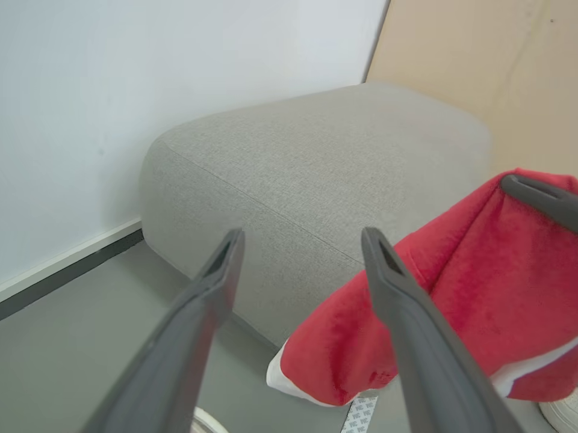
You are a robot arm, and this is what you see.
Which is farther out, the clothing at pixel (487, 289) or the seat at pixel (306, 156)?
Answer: My answer is the seat.
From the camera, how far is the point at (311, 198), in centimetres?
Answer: Estimated at 42.8 centimetres.
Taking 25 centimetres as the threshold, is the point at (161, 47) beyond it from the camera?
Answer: Yes.
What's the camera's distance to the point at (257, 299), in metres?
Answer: 0.453 metres from the camera.
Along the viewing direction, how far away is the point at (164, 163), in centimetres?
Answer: Estimated at 49.4 centimetres.
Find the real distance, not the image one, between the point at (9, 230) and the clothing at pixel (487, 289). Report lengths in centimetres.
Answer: About 65.4 centimetres.
